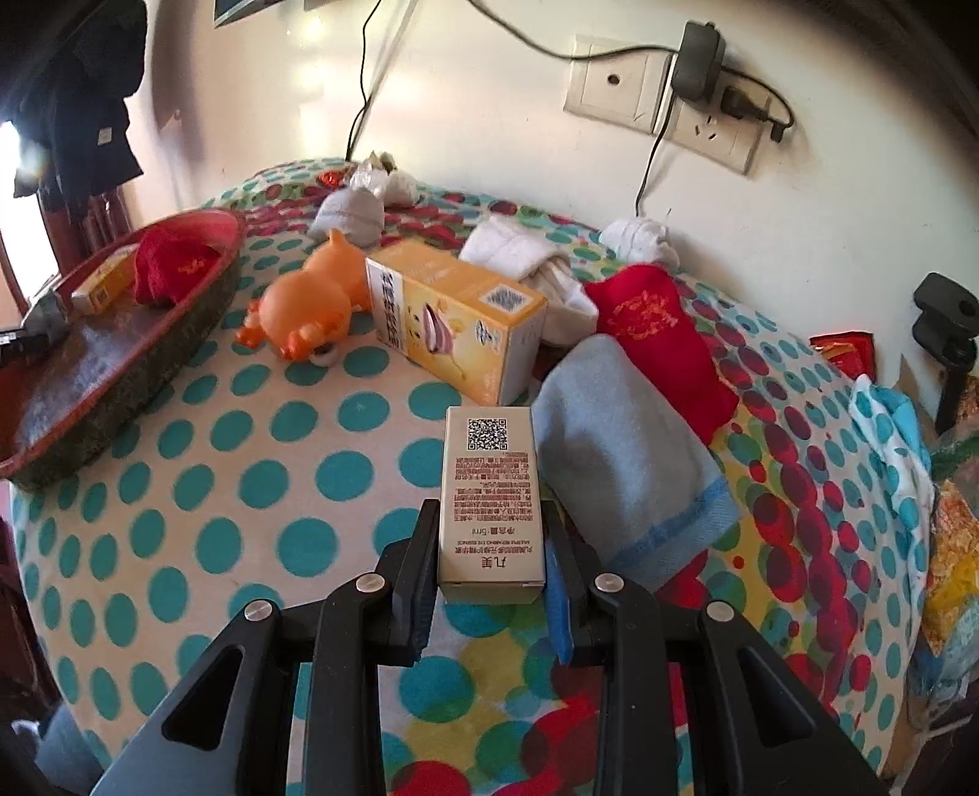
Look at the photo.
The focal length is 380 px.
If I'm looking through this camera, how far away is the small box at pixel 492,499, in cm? Depth: 10.9cm.
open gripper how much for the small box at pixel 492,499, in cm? It measures about 2.9cm.
